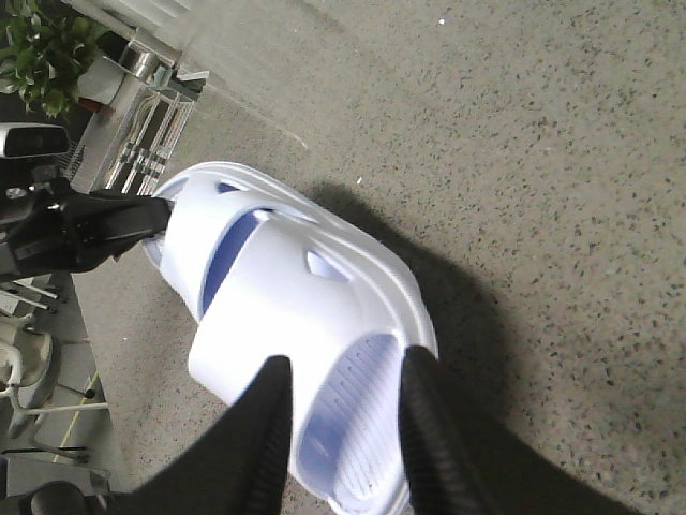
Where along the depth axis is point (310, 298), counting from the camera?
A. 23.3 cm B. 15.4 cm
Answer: A. 23.3 cm
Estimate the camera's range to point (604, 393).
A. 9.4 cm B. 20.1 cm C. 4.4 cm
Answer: B. 20.1 cm
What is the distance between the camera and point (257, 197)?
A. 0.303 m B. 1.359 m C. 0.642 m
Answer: A. 0.303 m
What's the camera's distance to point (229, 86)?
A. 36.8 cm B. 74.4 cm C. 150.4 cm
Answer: B. 74.4 cm
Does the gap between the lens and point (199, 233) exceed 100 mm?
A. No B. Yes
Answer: B. Yes
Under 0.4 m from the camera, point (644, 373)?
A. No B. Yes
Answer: B. Yes
